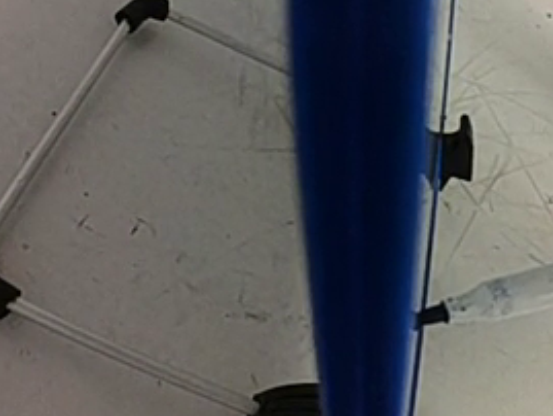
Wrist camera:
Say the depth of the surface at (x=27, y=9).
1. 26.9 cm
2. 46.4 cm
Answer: 1
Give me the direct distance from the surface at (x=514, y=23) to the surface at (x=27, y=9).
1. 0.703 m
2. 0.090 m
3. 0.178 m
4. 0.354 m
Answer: 4
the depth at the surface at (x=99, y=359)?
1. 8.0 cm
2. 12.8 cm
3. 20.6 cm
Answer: 3
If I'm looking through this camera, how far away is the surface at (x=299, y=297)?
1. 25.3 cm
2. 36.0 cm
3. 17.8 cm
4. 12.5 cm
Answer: 1
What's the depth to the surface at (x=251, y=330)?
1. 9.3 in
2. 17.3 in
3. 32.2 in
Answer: 1
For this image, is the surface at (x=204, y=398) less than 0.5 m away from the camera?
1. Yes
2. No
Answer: 1
